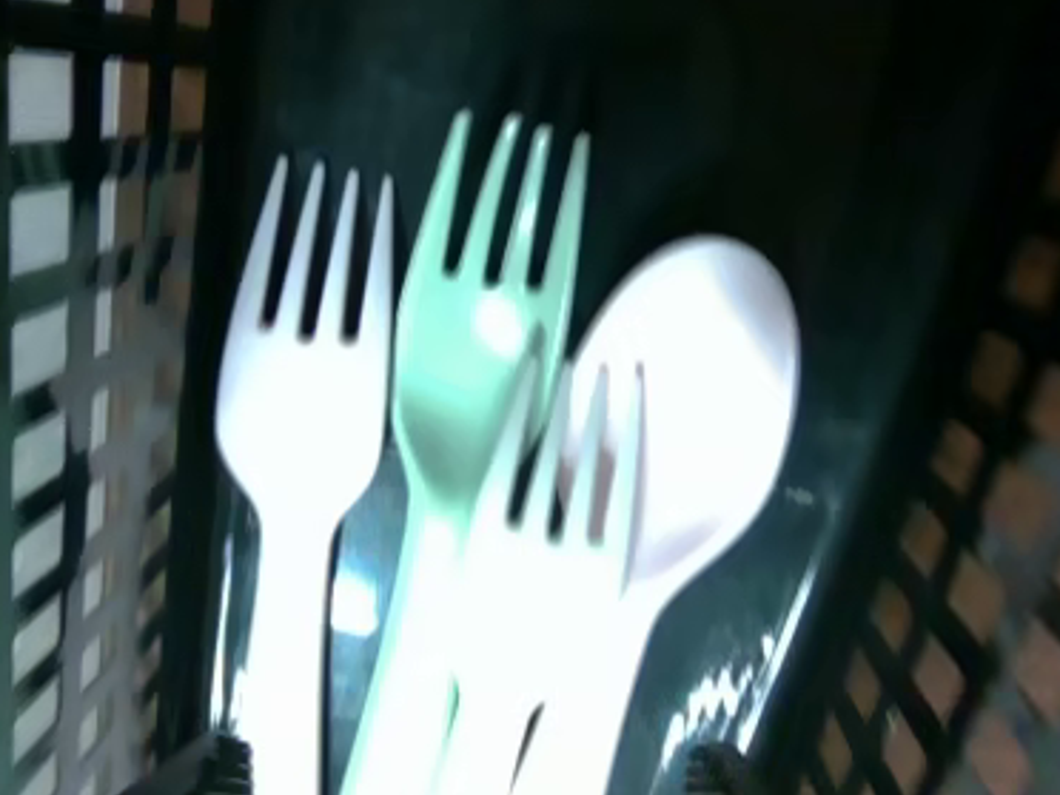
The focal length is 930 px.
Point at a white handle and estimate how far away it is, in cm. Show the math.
Location: (397, 750)
Edge pixels: (363, 722), (444, 742)
Span in pixels = √((444 − 363)² + (742 − 722)²) = 83 px
Physical span ≈ 1.5 cm
Depth = focal length × physical span ÷ span in pixels = 930 × 1.5 ÷ 83 = 16.8 cm
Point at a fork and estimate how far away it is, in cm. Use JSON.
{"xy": [303, 386], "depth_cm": 14.0}
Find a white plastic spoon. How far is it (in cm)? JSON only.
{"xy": [693, 323], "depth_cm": 12.6}
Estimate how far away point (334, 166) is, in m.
0.13
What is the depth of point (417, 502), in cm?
14.2
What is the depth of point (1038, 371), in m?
0.11
